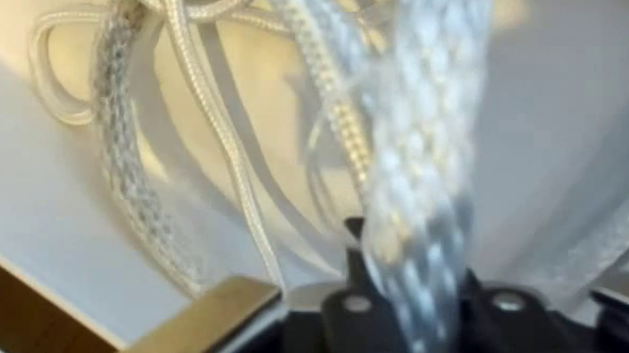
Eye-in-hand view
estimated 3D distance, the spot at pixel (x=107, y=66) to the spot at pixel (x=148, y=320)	0.092 m.
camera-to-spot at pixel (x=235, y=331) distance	0.119 m.
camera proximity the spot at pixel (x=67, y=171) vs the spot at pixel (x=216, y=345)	The spot at pixel (x=216, y=345).
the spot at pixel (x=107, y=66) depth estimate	0.274 m.
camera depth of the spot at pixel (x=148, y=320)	0.246 m.
